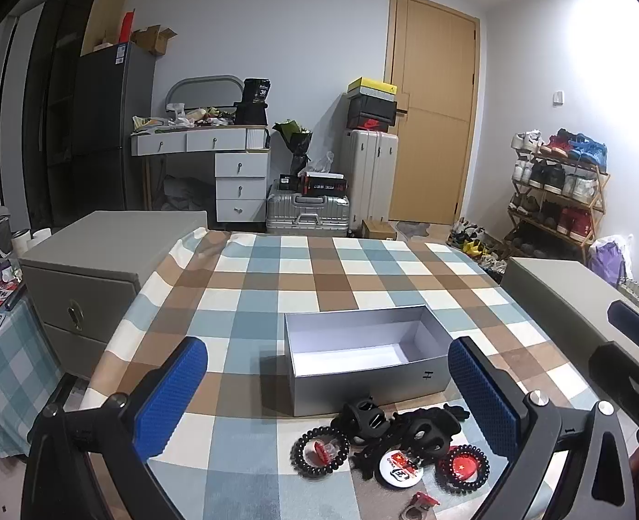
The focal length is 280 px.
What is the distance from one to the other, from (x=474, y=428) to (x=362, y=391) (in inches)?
5.43

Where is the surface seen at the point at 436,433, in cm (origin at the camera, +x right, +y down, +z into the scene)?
(10.6, 15.9, 20.8)

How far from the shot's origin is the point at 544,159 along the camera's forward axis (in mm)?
1190

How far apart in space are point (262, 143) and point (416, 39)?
1.61 m

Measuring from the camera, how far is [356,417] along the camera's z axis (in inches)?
8.89

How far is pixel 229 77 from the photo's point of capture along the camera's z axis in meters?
1.71

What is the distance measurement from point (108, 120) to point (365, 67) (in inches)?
76.42

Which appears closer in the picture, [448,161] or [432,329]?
[432,329]

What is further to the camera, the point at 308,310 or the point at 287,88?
the point at 287,88

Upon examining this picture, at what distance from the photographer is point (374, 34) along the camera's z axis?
1.71 metres

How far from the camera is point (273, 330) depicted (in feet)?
1.25

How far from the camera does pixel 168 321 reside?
36.7 cm

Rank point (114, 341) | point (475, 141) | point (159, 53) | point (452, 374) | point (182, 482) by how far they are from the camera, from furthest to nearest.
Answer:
point (475, 141)
point (159, 53)
point (114, 341)
point (182, 482)
point (452, 374)

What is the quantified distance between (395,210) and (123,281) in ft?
7.49

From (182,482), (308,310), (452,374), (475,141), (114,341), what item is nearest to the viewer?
(452,374)

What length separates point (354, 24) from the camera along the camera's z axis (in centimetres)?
166.5

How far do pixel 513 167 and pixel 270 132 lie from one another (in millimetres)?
1912

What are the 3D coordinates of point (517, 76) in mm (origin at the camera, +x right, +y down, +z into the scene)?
(1565, -1469, 1485)

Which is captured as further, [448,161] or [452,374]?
[448,161]

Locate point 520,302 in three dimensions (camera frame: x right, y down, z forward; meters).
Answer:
(0.452, 0.097, 0.519)

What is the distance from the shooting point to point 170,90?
1678 millimetres

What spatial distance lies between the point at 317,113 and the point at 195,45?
118.4 cm

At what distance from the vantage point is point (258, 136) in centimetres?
163.2
